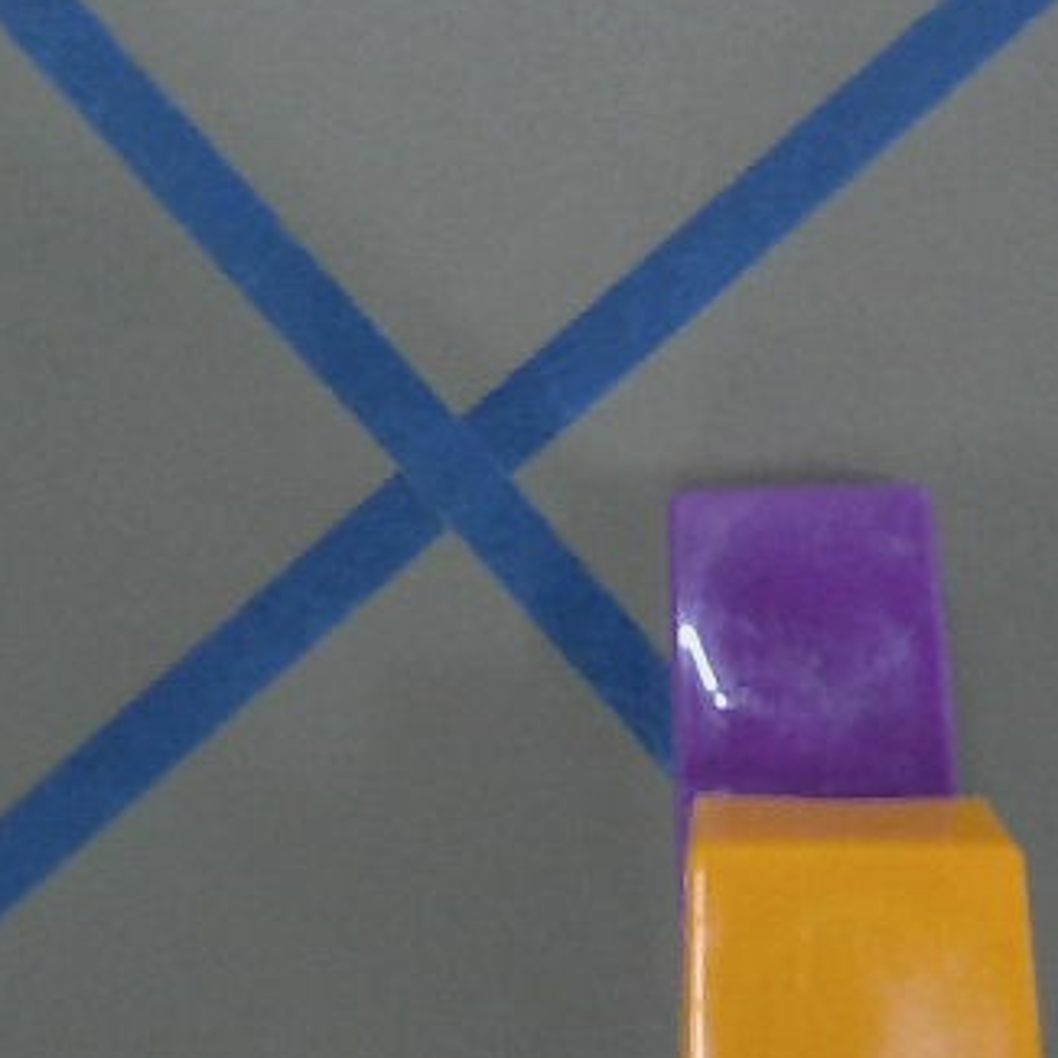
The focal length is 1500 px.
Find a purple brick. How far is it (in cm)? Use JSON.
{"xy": [805, 636], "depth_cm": 17.2}
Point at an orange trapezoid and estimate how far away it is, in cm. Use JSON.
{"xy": [861, 1007], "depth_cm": 13.5}
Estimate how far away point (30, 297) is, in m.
0.193
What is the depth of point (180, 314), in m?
0.193
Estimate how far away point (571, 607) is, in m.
0.194
